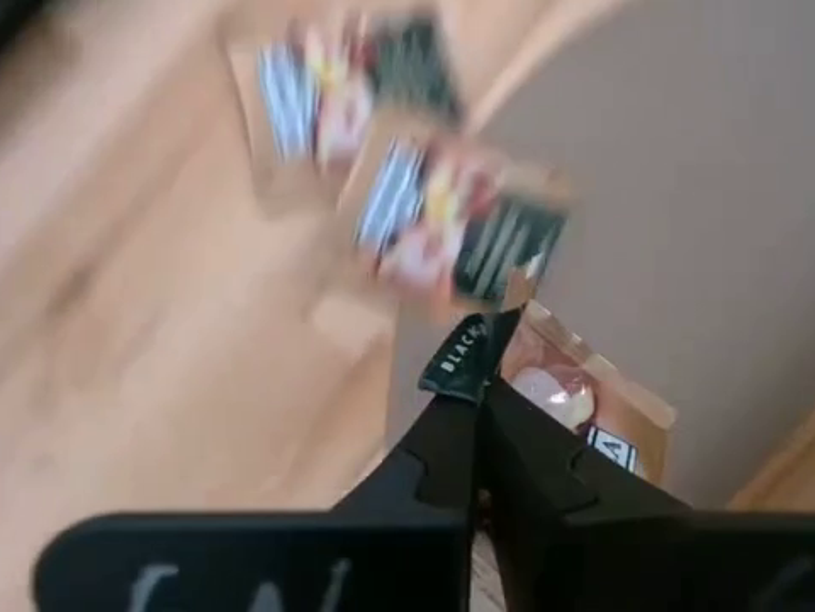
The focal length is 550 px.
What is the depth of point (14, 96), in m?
0.183
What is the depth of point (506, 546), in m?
0.083
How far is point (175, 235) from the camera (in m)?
0.185
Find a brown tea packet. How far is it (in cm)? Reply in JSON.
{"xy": [450, 213], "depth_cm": 18.9}
